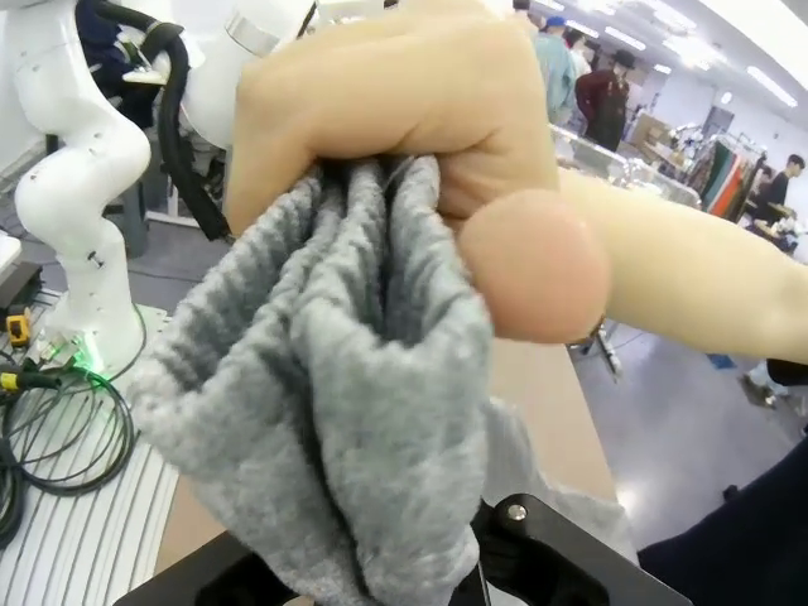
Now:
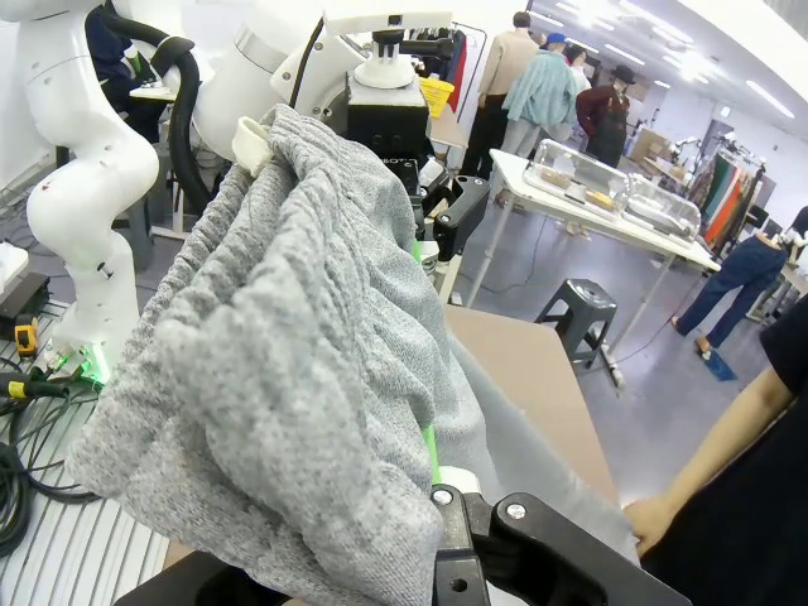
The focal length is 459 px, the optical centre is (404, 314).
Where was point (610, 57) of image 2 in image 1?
[610, 41]
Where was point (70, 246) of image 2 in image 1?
[59, 235]
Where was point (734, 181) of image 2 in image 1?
[734, 168]
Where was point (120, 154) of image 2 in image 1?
[110, 141]
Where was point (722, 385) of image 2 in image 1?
[720, 373]
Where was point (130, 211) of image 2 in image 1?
[124, 196]
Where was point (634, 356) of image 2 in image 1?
[631, 342]
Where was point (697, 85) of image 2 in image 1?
[698, 71]
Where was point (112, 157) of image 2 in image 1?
[102, 144]
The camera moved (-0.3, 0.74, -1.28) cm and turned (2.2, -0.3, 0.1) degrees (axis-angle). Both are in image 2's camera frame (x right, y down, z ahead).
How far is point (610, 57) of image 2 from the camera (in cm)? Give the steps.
Match in image 1: (610, 41)
Lens distortion: too large to triangulate
Depth: about 477.9 cm
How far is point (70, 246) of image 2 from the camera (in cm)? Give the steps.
Match in image 1: (59, 235)
Lens distortion: too large to triangulate
Depth: about 49.6 cm
